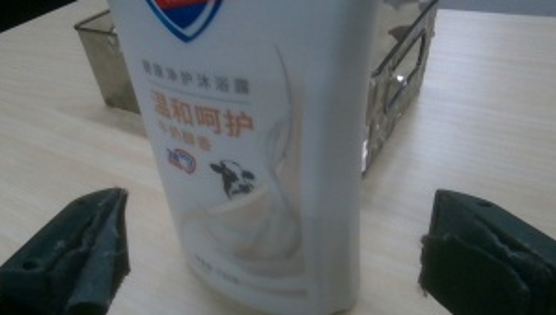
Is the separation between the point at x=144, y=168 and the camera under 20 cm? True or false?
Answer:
false
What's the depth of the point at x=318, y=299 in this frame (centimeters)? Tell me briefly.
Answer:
Roughly 17.9 cm.
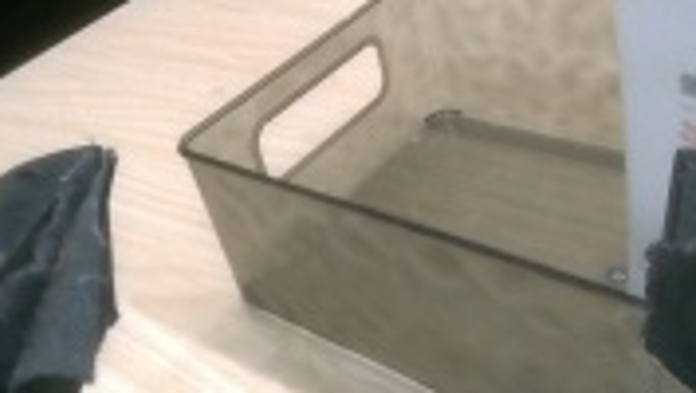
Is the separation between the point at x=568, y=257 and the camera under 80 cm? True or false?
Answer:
true
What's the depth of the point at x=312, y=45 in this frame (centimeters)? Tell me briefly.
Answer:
Roughly 35.2 cm.
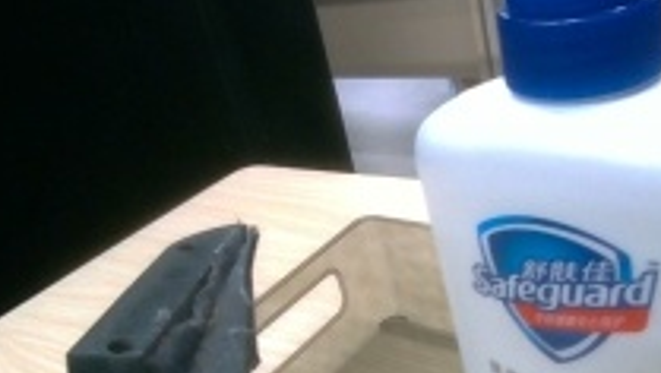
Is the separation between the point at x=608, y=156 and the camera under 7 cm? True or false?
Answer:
false
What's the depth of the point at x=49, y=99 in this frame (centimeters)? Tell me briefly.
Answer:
Roughly 145.0 cm.
